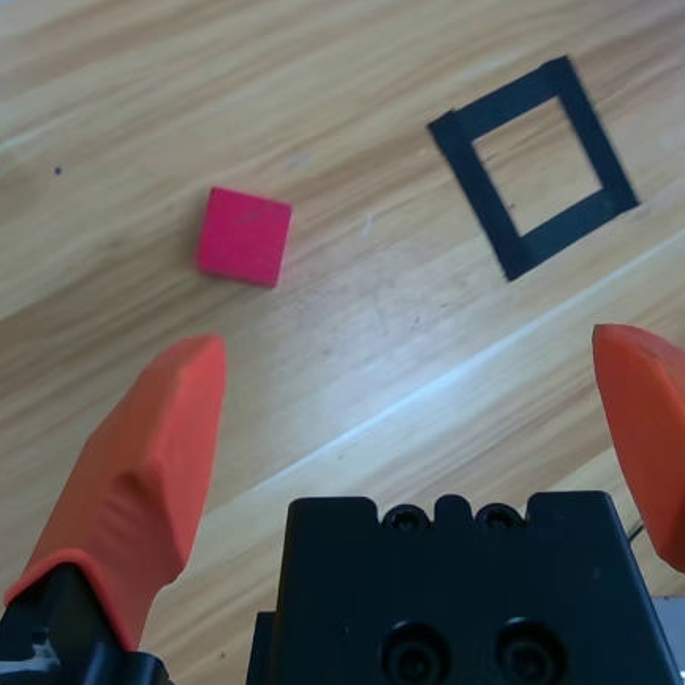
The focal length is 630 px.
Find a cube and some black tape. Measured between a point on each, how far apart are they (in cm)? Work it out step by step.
Cube: at (244, 230), depth ≈ 29.6 cm
Black tape: at (456, 130), depth ≈ 36.1 cm
Offset in the image plane ≈ 12.8 cm
Depth offset = 36.1 − 29.6 = 6.5 cm
Distance = √(offset in the image plane² + depth offset²) = √(12.8² + 6.5²) = 14.4 cm
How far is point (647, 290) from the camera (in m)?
0.384
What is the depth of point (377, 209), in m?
0.350
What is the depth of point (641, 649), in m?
0.062
